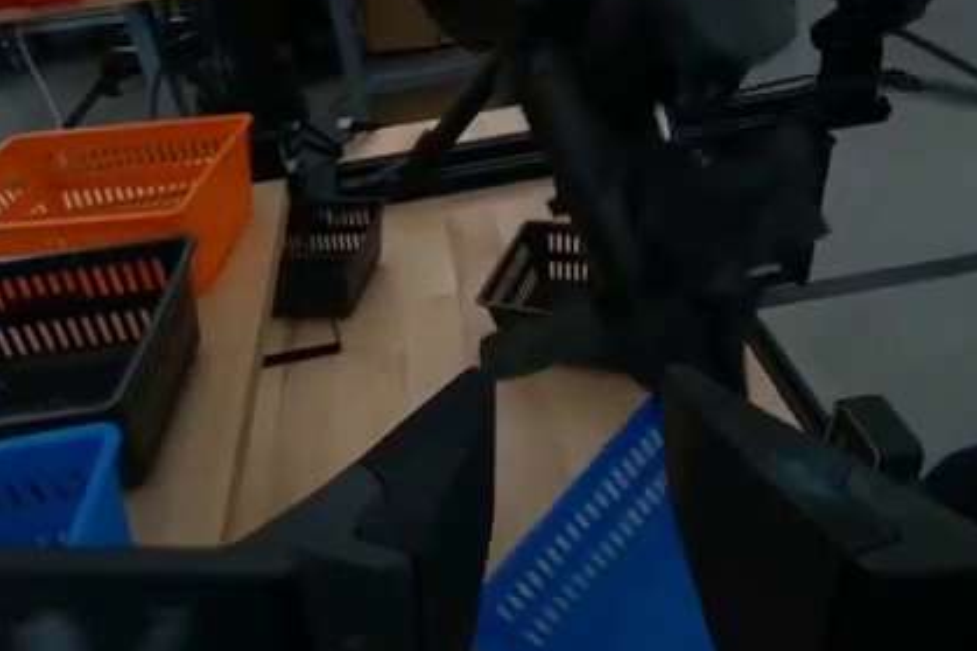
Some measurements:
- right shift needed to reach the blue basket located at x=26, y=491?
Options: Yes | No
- No
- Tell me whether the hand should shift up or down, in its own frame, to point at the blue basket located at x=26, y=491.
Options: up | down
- down
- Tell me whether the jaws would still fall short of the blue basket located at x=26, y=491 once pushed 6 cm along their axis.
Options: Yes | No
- Yes
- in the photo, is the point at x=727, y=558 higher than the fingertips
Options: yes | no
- no
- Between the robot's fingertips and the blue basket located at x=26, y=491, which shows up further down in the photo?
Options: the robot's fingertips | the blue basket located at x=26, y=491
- the blue basket located at x=26, y=491
